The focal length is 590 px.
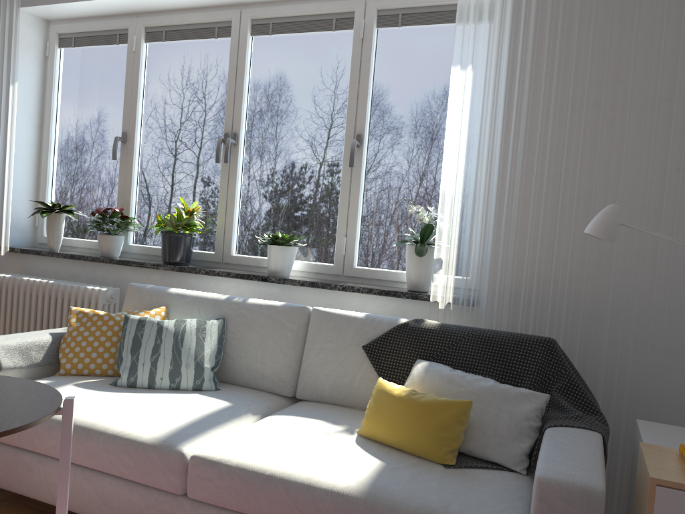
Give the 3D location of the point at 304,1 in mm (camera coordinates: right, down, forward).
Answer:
(-206, -1453, 3238)

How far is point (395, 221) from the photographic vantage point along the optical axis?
10.1 ft

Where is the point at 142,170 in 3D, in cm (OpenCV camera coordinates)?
(-125, -60, 371)

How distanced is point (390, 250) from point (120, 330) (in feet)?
4.50

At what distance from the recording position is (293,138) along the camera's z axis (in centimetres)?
330

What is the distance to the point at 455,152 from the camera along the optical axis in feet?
8.59

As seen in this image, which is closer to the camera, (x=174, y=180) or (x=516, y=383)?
(x=516, y=383)

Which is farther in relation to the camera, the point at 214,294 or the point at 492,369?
the point at 214,294

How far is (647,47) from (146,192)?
2810 mm

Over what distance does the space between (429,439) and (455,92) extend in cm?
154

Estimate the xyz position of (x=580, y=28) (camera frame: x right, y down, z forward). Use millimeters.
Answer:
(982, -984, 2443)

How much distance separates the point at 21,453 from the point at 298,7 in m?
2.54

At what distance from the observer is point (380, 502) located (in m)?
1.67

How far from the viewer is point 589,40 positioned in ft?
7.88

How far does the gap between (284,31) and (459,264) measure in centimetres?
169

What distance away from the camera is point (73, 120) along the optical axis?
12.9 ft

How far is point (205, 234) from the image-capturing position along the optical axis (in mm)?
3531

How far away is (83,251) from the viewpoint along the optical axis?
12.6ft

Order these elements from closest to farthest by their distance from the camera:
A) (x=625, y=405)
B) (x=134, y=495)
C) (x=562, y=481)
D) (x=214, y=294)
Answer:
(x=562, y=481) < (x=134, y=495) < (x=625, y=405) < (x=214, y=294)

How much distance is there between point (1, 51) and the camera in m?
3.69

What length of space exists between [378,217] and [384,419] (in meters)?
1.35

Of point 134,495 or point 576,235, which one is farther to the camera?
point 576,235

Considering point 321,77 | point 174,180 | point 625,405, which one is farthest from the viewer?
point 174,180
